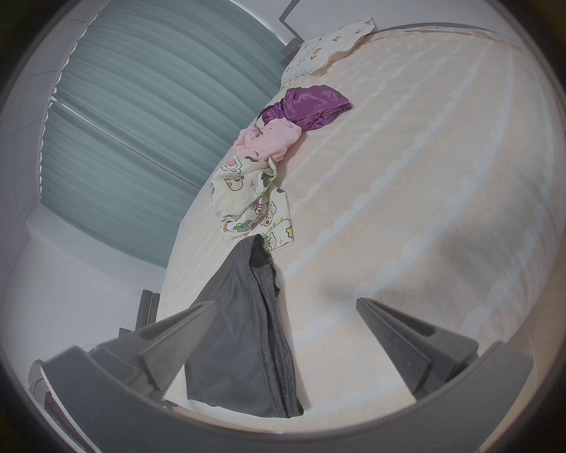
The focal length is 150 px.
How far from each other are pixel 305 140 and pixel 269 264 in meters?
0.272

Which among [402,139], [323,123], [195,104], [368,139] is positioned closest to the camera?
[402,139]

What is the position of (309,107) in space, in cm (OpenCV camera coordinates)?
(5.7, -25.3, 27.2)

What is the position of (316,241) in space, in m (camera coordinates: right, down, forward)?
(0.040, 0.018, 0.181)

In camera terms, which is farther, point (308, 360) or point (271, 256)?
point (271, 256)

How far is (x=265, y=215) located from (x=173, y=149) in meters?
1.606

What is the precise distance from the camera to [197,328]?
0.219 feet

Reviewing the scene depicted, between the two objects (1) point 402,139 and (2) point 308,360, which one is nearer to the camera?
(2) point 308,360

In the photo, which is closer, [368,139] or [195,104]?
[368,139]

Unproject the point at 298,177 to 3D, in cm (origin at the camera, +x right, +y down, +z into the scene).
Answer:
(2.9, -8.9, 26.5)

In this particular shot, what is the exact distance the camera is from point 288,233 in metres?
0.214

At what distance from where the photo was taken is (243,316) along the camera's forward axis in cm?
18.8

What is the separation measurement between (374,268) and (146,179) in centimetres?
205.3

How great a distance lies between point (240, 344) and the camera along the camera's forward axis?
16.5 cm

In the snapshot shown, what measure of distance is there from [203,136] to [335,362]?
1.739 m

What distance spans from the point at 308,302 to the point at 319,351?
0.051 meters

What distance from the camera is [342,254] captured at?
0.150 m

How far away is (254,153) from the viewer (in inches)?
11.97

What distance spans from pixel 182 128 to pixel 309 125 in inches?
58.83

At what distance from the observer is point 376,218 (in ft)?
0.456

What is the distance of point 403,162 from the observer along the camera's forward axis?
0.136 meters

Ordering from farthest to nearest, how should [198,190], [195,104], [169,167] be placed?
[198,190], [169,167], [195,104]

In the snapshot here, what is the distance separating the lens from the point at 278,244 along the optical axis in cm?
22.1
